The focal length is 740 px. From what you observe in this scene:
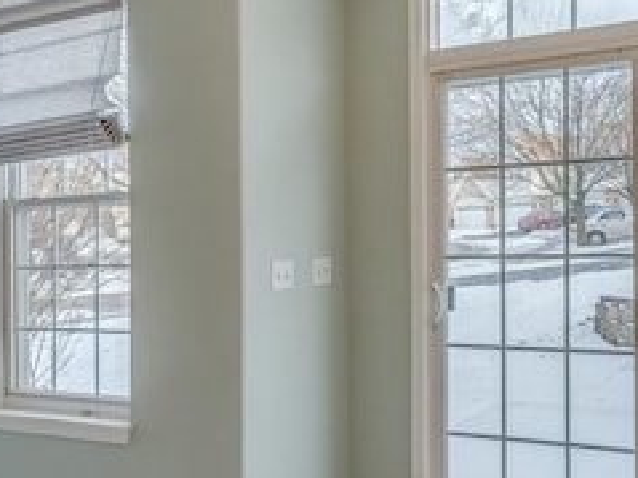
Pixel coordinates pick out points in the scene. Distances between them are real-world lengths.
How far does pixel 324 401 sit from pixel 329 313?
1.18ft

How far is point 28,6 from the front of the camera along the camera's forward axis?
11.3 ft

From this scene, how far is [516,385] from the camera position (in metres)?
2.87

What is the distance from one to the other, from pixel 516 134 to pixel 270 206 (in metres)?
0.98

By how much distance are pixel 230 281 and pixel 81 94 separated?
3.30 ft

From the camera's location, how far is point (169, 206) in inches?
118

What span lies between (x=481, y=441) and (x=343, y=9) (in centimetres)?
193

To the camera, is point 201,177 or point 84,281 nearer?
point 201,177

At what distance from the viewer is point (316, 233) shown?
311 cm

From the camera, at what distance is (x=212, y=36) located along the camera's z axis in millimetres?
2864

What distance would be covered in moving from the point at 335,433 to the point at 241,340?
2.28ft

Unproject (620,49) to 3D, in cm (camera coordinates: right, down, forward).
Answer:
(111, -71, 253)

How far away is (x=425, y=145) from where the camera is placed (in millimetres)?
3015

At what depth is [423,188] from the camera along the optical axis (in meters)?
3.02

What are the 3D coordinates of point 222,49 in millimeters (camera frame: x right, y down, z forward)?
(-314, -690, 2832)

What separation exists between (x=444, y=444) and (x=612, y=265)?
3.43 feet

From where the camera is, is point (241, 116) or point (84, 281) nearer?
point (241, 116)

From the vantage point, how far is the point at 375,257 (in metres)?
3.19

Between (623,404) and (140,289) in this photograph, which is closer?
(623,404)

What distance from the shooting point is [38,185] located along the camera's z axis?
3.63 metres

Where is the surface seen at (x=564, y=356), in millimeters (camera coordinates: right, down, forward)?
(953, 460, 2736)
